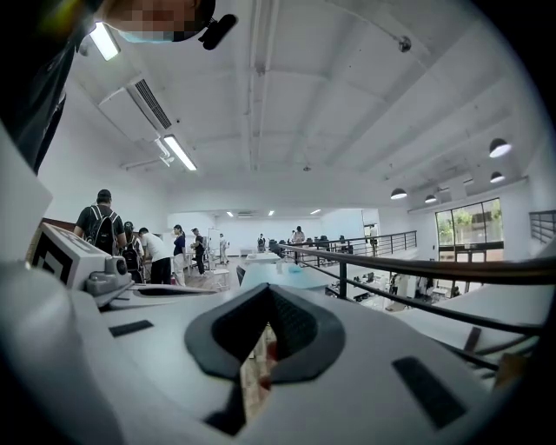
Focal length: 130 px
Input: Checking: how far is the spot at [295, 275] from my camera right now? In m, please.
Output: 1.368m.
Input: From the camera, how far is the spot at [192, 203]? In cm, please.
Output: 354.0cm.
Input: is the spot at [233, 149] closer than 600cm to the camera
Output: Yes.
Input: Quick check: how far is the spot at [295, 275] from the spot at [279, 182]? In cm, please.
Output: 303.0cm.
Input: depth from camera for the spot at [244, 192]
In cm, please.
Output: 371.1cm.
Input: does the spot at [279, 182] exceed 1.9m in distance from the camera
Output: Yes.
